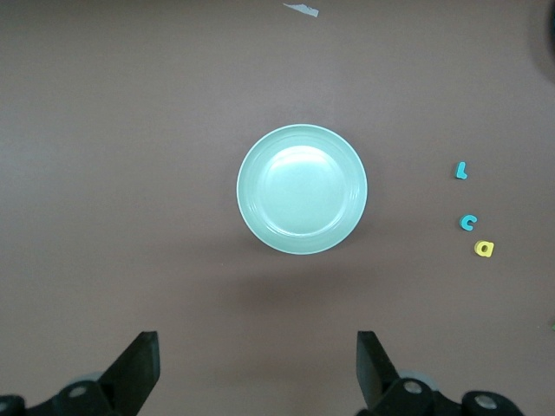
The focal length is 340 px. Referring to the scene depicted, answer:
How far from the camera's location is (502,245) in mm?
534

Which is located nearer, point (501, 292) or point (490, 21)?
point (490, 21)

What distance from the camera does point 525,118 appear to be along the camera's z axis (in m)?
0.51

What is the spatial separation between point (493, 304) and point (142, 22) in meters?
0.71

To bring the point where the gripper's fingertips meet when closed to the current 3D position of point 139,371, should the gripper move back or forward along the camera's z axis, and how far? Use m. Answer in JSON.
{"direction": "back", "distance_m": 0.036}

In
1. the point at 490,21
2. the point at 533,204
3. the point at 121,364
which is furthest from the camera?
the point at 533,204

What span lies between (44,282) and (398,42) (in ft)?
2.26

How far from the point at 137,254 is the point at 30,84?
0.31m

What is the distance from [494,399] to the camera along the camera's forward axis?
0.308ft

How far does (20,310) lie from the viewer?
0.57 m

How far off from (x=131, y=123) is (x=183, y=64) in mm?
123

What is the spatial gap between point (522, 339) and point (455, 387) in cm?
13.6

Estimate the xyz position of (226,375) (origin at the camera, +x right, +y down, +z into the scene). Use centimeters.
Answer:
(-9.2, 28.2, 57.4)

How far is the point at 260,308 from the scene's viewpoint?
55.7cm

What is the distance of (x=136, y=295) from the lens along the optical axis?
56.1 centimetres

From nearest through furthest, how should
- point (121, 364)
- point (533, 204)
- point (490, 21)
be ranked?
point (121, 364) → point (490, 21) → point (533, 204)

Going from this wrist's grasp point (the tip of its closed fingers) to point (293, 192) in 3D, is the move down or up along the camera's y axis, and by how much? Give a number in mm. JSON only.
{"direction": "up", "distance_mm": 92}

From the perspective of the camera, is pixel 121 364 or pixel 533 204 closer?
pixel 121 364

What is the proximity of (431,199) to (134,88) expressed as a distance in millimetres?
496

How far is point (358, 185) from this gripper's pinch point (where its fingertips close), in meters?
0.38

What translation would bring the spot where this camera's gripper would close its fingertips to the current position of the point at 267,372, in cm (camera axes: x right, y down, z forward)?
(-1.1, 21.2, 40.7)

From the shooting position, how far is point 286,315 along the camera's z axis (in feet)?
1.83

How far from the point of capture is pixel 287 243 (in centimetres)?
52.4

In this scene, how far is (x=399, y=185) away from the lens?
527mm

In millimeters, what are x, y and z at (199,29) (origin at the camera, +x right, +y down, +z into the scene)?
(-123, -277, 506)

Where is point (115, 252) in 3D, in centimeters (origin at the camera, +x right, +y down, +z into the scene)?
(-27.2, 6.8, 55.3)

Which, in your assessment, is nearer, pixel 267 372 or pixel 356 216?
pixel 356 216
